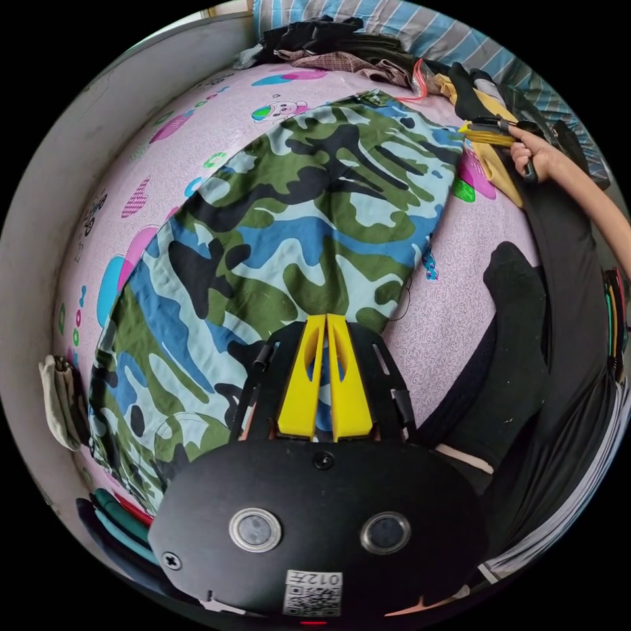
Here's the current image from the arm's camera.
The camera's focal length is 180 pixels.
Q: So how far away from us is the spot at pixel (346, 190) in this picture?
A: 0.202 meters
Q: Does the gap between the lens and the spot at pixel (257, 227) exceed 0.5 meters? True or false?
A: false
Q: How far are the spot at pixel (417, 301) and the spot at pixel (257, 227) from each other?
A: 0.218 meters
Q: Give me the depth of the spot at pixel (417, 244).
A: 0.194 meters
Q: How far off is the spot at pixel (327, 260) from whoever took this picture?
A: 0.191 meters
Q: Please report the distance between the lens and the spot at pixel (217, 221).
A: 0.201 meters
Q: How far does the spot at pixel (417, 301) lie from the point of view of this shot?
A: 0.208 meters
